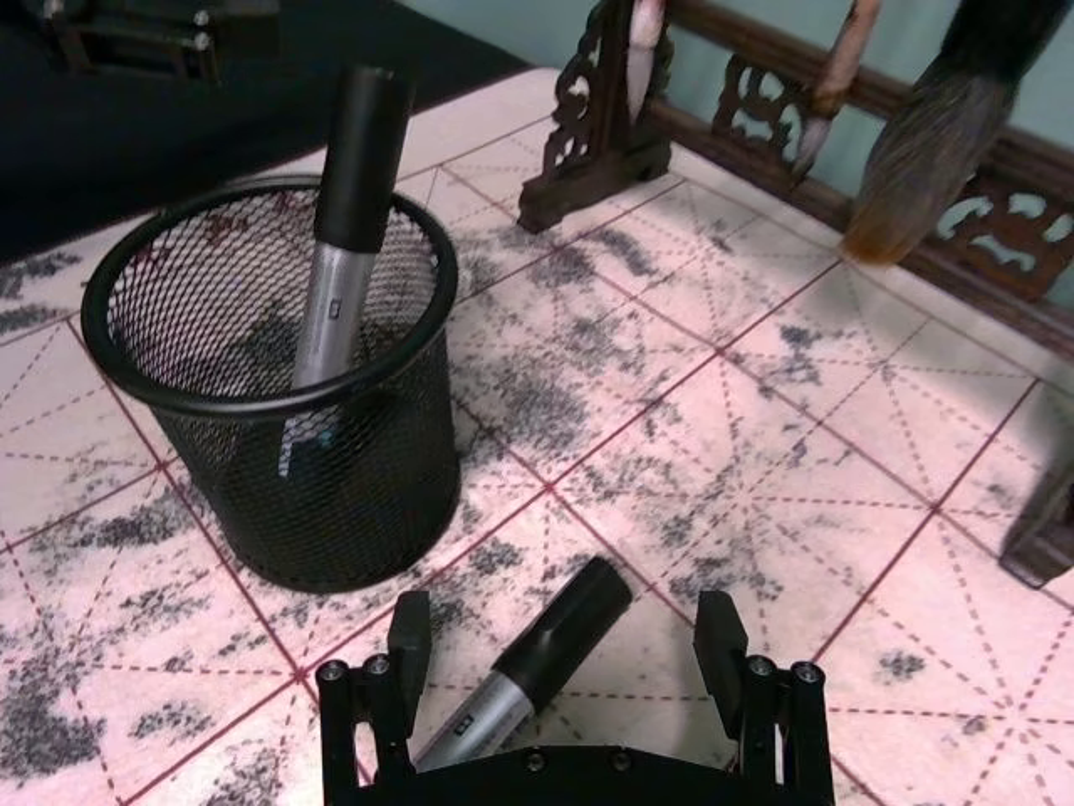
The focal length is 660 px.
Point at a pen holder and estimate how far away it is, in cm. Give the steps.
Location: (192, 306)
Edge pixels: (198, 198), (441, 532)
Span in the image = √((441 - 198)² + (532 - 198)²) = 413 px
Actual span ≈ 12.5 cm
Depth = focal length · actual span / span in the image = 660 · 12.5 / 413 = 20.0 cm
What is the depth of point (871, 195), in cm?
21.7
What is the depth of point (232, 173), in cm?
35.8
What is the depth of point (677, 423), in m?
0.26
